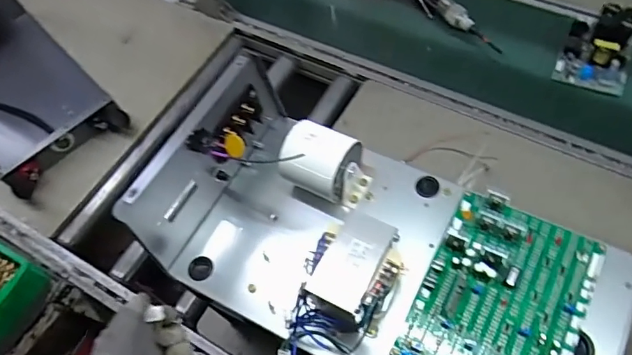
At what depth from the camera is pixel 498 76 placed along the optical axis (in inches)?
37.57

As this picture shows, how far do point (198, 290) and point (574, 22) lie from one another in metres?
0.892

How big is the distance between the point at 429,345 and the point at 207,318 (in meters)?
0.441

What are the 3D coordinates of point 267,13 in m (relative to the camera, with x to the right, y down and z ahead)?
(-0.109, -0.372, 1.106)

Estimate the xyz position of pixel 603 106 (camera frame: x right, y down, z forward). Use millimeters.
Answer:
(545, -135, 869)

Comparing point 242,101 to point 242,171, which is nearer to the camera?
point 242,101

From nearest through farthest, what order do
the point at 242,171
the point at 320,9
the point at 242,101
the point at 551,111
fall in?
the point at 242,101 → the point at 242,171 → the point at 551,111 → the point at 320,9

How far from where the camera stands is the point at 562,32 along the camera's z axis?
94.3 centimetres

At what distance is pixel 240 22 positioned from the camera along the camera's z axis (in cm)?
111.4

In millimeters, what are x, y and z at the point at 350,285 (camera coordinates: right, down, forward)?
(34, 104, 445)

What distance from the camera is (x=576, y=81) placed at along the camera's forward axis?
89.3 cm

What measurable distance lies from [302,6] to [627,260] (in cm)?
85.5

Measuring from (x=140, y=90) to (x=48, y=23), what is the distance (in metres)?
0.310

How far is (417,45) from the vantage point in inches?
40.33

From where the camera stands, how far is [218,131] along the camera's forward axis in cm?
54.2

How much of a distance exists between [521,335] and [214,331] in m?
0.499

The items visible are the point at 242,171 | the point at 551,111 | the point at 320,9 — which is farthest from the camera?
the point at 320,9

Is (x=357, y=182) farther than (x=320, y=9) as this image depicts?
No

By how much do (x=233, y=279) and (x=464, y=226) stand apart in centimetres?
29.5

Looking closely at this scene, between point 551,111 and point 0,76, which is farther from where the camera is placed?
point 0,76

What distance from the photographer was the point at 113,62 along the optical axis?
3.771 feet

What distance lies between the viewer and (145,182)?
1.539ft

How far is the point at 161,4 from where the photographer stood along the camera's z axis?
3.829 ft
